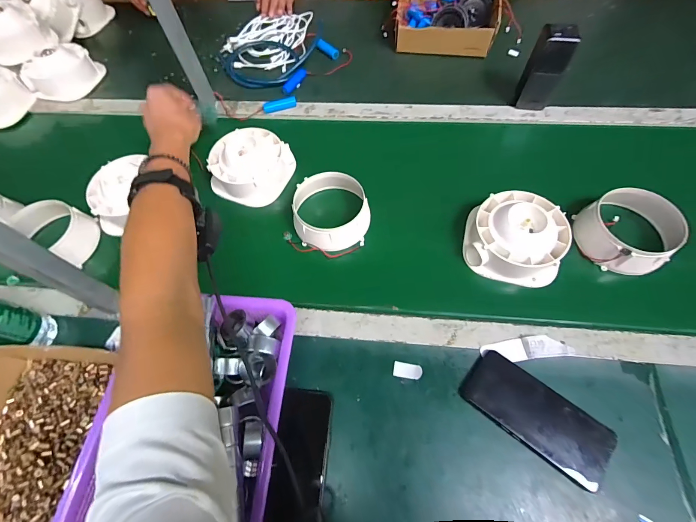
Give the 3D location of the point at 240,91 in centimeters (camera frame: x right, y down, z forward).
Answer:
(-23.2, -36.5, 69.8)

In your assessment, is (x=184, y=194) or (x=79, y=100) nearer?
(x=184, y=194)

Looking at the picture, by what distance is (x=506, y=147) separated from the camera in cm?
73.8

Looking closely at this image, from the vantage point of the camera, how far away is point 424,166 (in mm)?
791

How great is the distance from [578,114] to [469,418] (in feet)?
2.00

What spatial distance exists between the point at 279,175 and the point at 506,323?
1.431 feet

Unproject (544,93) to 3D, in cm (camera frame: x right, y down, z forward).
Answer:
(36.1, -30.8, 59.8)

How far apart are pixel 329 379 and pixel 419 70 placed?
2.239ft

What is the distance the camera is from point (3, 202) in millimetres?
539

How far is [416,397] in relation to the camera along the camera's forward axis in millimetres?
405

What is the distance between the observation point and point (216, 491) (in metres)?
0.21

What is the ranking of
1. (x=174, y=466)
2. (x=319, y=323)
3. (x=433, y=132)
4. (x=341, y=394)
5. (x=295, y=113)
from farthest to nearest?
(x=433, y=132) > (x=295, y=113) > (x=319, y=323) > (x=341, y=394) > (x=174, y=466)

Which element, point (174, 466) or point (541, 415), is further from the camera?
point (541, 415)

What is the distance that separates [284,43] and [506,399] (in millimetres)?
836

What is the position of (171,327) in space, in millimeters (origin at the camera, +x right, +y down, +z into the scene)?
(-146, 55, 268)

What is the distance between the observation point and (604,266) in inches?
18.63

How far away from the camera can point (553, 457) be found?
0.36m

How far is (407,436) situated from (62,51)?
0.99 meters

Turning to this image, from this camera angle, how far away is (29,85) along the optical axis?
0.69 metres

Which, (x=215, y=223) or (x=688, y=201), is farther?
(x=688, y=201)

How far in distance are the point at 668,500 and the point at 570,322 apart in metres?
0.20

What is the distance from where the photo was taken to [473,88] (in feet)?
2.42

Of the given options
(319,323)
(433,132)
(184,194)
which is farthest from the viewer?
(433,132)
